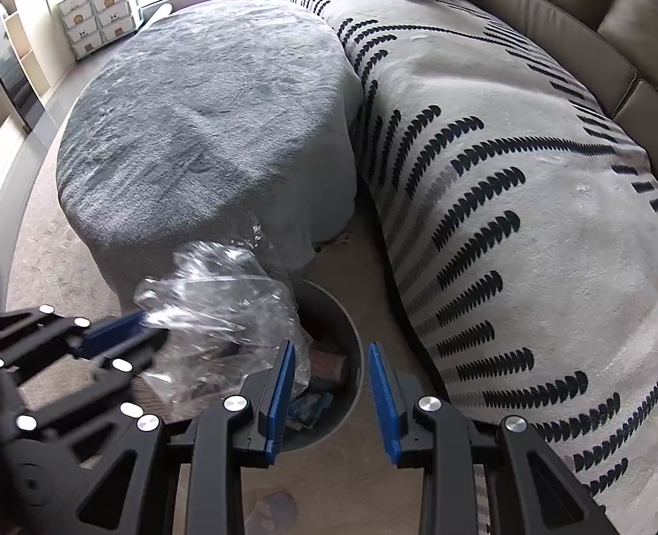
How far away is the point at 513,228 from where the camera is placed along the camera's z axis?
260mm

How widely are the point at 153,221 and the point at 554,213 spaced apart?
0.41m

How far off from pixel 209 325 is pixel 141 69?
543 mm

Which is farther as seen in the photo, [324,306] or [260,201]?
[324,306]

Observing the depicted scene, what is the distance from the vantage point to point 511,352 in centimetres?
26.8

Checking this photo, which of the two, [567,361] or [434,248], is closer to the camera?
[567,361]

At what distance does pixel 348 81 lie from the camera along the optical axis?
1.226 feet

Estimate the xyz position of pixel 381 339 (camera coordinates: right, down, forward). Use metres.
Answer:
(0.110, 0.150, 0.591)

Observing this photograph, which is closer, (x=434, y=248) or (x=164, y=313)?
(x=164, y=313)

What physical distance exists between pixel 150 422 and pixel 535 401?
335 mm

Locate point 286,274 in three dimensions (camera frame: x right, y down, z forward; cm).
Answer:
(-4.5, 0.8, 31.1)

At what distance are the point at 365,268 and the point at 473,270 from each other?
0.35 meters

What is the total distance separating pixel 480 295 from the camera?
0.31m

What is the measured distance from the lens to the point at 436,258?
40.2 centimetres

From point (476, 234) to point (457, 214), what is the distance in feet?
0.12

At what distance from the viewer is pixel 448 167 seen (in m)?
0.33

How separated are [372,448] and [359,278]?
0.37 m

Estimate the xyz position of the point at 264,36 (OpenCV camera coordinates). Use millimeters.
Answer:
(-121, -437, 410)

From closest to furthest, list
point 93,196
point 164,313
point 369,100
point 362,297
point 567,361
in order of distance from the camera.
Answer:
point 164,313
point 567,361
point 93,196
point 369,100
point 362,297

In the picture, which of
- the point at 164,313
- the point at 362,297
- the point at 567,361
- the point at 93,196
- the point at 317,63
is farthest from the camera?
the point at 362,297

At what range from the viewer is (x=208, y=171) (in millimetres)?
258

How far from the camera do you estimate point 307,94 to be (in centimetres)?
31.8

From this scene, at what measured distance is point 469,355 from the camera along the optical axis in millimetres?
354
